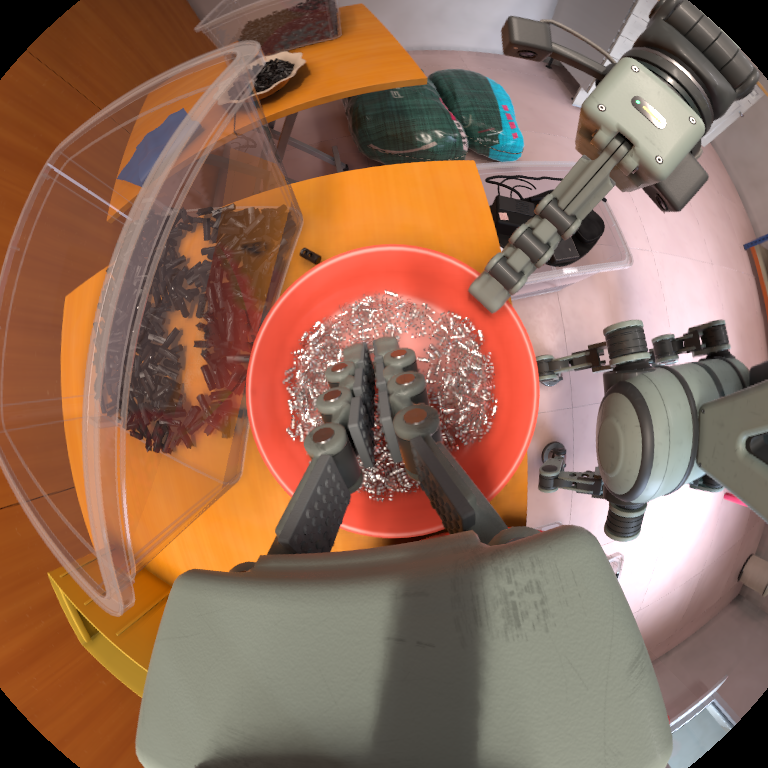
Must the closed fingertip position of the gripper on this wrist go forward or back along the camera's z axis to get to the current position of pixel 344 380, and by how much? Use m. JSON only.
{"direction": "back", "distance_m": 0.022}

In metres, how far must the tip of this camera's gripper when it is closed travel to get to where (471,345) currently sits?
0.085

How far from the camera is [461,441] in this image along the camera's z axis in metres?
0.206

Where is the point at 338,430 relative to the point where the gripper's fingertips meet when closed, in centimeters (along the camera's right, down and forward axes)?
(-1.0, 2.1, -5.4)

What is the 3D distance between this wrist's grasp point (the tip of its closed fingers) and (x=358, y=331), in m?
0.072

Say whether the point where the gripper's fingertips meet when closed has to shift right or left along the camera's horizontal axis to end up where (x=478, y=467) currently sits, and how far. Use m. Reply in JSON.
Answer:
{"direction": "right", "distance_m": 0.072}

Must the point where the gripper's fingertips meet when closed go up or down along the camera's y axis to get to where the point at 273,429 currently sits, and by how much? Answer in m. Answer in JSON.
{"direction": "down", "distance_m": 0.039}

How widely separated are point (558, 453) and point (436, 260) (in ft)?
2.797

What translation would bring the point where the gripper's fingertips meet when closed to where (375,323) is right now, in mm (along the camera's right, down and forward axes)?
(-1, -38, 59)

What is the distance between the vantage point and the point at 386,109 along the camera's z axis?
0.671m

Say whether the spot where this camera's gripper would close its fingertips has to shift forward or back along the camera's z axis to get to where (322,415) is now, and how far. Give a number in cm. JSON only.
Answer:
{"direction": "back", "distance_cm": 3.6}

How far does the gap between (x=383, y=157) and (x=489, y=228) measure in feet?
2.985

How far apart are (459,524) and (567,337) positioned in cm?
102.3

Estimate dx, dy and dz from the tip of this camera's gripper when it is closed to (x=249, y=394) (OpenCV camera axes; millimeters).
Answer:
(-91, 13, 46)

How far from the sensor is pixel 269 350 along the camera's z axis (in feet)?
0.662

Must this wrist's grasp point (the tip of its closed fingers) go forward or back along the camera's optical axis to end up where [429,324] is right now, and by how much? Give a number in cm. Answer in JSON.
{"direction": "forward", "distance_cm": 5.9}

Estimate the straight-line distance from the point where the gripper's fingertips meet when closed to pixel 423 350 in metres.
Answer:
0.070

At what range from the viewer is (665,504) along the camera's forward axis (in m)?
0.811

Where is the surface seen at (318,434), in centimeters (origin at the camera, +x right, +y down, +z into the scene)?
(-2.2, 1.7, 9.5)

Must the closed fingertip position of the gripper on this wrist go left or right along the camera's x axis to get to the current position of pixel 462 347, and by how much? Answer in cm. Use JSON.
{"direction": "right", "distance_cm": 6.0}
